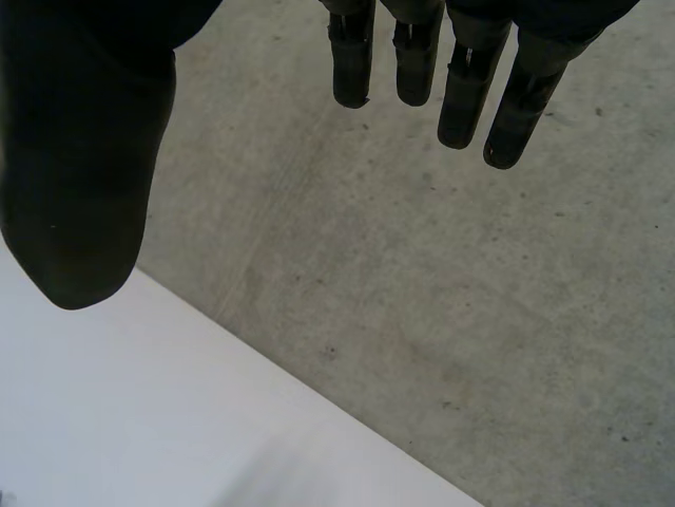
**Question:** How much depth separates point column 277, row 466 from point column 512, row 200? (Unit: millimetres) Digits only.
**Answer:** 108

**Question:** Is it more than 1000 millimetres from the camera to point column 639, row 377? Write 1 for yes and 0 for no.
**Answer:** 0

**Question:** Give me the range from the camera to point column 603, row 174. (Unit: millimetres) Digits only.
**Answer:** 585

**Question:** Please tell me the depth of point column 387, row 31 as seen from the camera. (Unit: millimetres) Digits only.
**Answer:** 652

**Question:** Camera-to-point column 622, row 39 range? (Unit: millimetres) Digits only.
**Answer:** 568

